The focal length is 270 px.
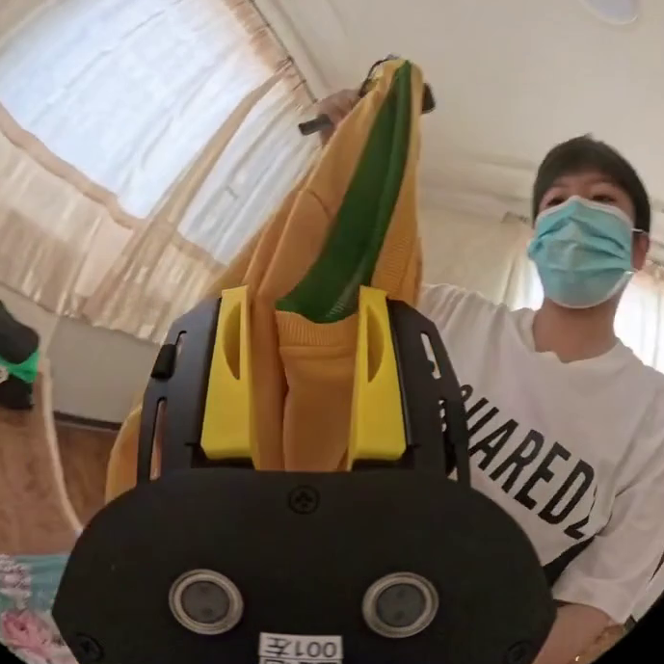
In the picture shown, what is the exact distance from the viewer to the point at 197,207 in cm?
133.5

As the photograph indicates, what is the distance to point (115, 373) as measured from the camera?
1387mm

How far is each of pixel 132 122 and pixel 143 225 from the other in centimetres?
56.0

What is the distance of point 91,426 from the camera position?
1377 mm

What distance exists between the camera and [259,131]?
4.623ft

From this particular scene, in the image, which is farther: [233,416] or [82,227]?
[82,227]

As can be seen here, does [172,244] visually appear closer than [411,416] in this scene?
No

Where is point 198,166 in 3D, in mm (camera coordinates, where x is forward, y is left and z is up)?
(1234, 771, 936)

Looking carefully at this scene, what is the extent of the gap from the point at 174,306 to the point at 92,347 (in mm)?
578

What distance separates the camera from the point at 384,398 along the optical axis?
0.260 ft

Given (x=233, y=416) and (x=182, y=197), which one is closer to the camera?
(x=233, y=416)

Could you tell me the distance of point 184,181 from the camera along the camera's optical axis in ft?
3.992

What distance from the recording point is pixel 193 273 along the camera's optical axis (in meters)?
1.483

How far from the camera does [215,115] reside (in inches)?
45.31

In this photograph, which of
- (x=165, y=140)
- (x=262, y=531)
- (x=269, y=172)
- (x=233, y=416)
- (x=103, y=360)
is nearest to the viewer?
(x=262, y=531)

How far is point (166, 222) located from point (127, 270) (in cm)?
34.5

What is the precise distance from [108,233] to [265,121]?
1.226 meters

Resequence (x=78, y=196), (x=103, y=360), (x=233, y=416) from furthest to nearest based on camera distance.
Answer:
(x=103, y=360)
(x=78, y=196)
(x=233, y=416)

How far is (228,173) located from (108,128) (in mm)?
775

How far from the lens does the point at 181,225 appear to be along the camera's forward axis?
1.311 m

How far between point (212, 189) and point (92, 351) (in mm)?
1231

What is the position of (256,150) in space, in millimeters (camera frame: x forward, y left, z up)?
(1460, 487, 1177)

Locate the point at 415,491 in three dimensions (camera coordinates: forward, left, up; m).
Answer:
(0.054, -0.019, -0.036)
